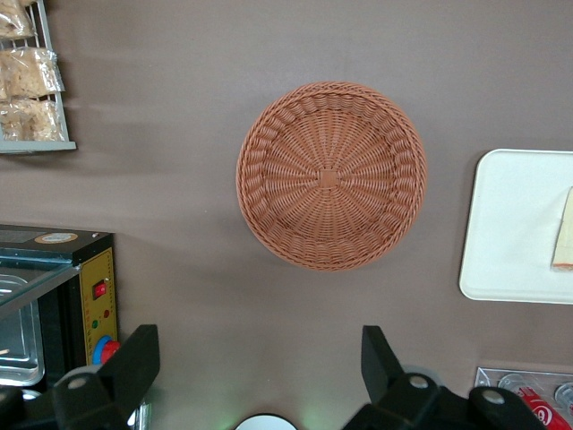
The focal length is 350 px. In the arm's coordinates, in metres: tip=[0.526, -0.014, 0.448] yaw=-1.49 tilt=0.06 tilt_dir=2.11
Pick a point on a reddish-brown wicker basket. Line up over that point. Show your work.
Reddish-brown wicker basket: at (331, 167)
Spot straight below the gripper: (295, 200)
Offset right in the image ~ 0.062 m
Offset up in the image ~ 0.055 m
Image right, in the arm's axes = (cos(yaw), sin(yaw)) = (cos(-1.49), sin(-1.49)) = (0.081, -0.997)
Image up, in the arm's axes = (-sin(yaw), cos(yaw)) = (0.997, 0.081)
Move = offset right * image right + offset up * image up = 0.062 * (0.081, -0.997) + 0.055 * (0.997, 0.081) = (0.060, -0.057) m
Target = tip + move = (0.526, -0.014) + (0.060, -0.057) = (0.586, -0.071) m
Length of the move = sqrt(0.060**2 + (-0.057)**2) = 0.083 m
Lined up to begin with (within 0.02 m)? 0.083 >= 0.02, so no
